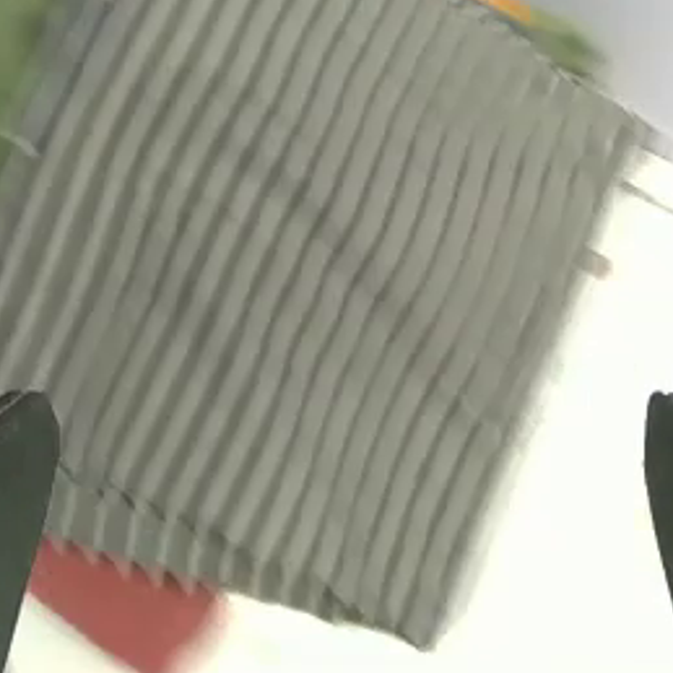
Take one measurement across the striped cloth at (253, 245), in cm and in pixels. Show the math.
Actual size ≈ 19.3 cm
Edges: (11, 135), (536, 375)
Apparent size = √((536 − 11)² + (375 − 135)²) = 577 px
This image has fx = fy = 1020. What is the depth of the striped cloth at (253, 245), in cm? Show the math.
Depth = focal length × actual size ÷ apparent size = 1020 × 19.3 ÷ 577 = 34.1 cm
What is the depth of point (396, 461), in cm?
33.4
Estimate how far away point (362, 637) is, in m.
0.37
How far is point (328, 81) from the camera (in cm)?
34.7
